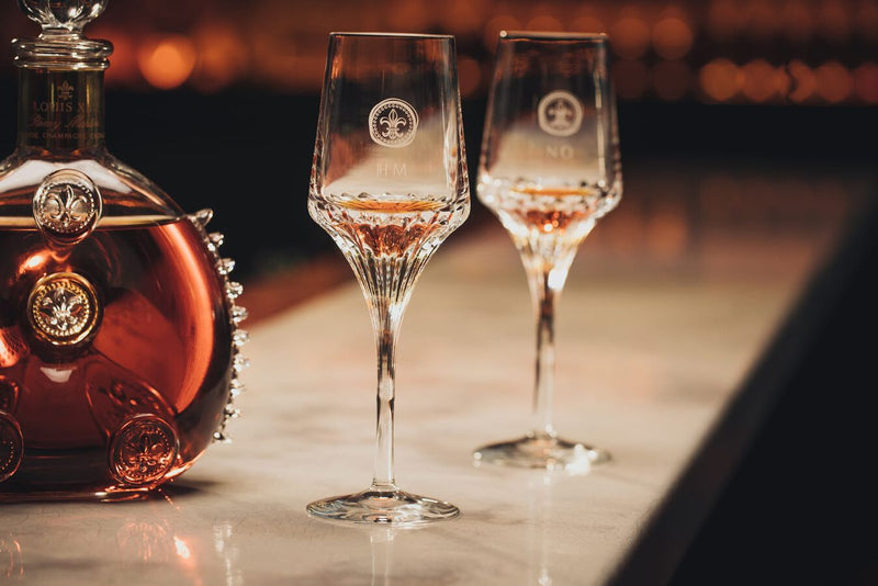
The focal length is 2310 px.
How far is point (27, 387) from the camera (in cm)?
92.0
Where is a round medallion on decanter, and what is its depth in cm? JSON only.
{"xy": [63, 308], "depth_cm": 91.8}
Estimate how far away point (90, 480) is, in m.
0.940
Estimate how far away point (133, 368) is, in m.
0.933
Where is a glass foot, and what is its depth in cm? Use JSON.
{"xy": [383, 508], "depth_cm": 93.8}
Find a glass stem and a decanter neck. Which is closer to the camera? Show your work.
Glass stem: pixel (544, 312), depth ≈ 112.3 cm
Decanter neck: pixel (60, 111), depth ≈ 94.4 cm
Comparison: 94.4 < 112.3
Closer: decanter neck
